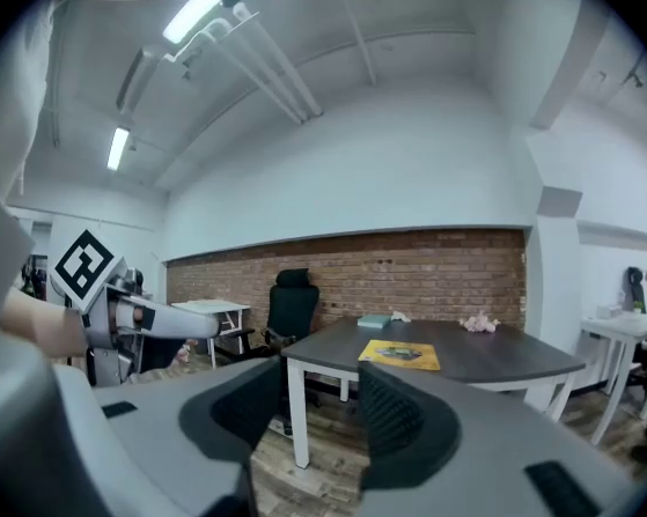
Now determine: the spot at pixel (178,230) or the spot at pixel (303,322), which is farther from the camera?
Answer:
the spot at pixel (178,230)
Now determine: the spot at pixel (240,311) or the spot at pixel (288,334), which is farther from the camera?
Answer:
the spot at pixel (240,311)
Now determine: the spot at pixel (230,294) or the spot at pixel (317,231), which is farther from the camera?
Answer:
the spot at pixel (230,294)
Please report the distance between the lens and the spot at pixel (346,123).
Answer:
1.45 metres
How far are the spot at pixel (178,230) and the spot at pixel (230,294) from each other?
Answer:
1.86 metres
